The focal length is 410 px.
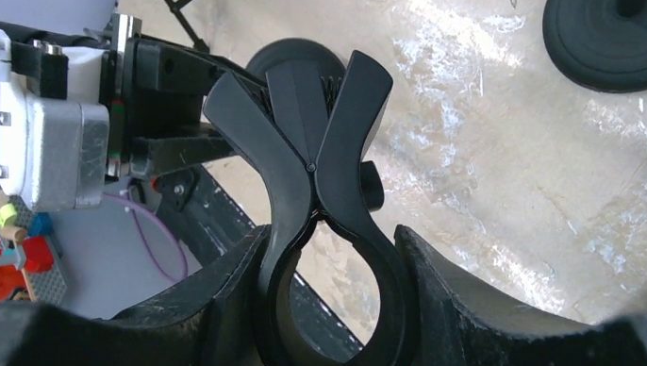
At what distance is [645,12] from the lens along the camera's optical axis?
0.261 m

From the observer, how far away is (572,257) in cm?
30.9

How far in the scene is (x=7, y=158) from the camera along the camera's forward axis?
0.490ft

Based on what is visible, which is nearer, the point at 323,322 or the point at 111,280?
the point at 323,322

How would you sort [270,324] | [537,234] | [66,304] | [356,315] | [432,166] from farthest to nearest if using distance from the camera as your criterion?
[66,304] → [356,315] → [432,166] → [537,234] → [270,324]

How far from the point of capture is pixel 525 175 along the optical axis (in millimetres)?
326

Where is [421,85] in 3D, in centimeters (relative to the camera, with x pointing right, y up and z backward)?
(9.0, 9.0, -37.4)

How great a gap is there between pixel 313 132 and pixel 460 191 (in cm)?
26.8

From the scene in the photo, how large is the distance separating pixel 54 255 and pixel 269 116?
887 mm

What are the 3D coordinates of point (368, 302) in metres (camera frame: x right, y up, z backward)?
(0.047, -0.124, -0.422)

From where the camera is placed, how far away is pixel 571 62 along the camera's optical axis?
0.959 feet

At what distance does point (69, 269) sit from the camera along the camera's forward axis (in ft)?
2.673

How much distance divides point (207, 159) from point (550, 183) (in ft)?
0.848

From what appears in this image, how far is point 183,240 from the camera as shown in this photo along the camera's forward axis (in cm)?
59.1

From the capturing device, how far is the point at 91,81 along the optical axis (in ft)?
0.552

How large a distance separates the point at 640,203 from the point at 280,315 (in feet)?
0.963

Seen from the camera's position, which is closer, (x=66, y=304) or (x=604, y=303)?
(x=604, y=303)

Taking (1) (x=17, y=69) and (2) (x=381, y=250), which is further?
(1) (x=17, y=69)

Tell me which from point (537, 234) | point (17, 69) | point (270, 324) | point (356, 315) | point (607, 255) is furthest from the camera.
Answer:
point (356, 315)

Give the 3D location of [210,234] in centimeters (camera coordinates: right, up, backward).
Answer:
(-15.1, -6.9, -55.6)

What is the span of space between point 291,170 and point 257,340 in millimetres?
47

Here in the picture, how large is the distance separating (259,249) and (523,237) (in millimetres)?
282

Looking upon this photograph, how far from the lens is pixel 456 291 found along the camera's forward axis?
8.5 cm
